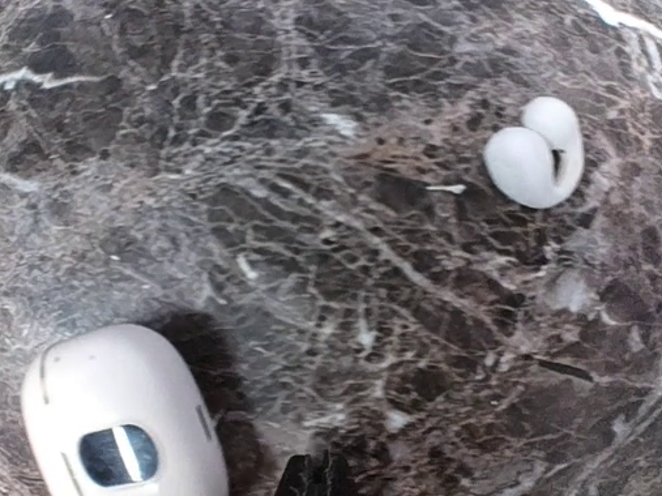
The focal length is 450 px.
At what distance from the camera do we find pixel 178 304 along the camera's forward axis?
102 mm

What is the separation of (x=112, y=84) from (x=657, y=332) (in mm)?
162

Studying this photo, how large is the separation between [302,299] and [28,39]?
122mm

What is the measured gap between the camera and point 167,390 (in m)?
0.082

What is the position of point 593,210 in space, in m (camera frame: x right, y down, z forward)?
(0.066, -0.009, 0.099)

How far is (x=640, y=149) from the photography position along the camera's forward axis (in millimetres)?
100

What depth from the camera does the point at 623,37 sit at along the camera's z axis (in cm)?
10.2

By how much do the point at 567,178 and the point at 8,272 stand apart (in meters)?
0.150

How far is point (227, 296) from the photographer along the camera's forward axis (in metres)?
0.102

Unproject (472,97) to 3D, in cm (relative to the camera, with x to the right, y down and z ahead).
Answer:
(3.5, -3.7, 10.3)

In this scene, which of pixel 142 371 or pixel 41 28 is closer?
pixel 142 371

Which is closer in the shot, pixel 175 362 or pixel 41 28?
pixel 175 362

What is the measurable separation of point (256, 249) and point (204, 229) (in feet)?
0.045

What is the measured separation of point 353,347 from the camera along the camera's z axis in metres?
0.099

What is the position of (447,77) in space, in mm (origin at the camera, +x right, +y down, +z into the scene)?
(29, -42, 104)

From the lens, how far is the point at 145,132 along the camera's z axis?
106 millimetres

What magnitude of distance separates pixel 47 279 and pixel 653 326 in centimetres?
16.2

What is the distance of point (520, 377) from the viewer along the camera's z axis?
97 mm

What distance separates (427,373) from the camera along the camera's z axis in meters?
0.098

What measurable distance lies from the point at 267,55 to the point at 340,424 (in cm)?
9.2

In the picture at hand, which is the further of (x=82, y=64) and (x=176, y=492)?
(x=82, y=64)
